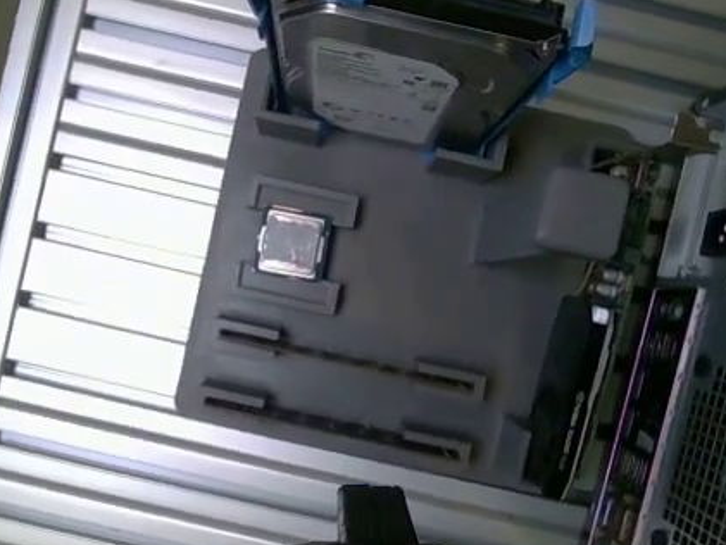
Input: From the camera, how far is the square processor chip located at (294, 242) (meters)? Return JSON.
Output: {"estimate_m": 0.358}
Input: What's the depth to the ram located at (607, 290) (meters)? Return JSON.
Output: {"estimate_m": 0.315}
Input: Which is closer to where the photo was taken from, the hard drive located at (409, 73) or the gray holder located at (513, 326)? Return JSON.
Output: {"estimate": "hard drive"}
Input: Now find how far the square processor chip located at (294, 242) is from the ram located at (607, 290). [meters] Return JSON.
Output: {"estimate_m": 0.155}
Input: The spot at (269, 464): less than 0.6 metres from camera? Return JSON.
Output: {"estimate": true}
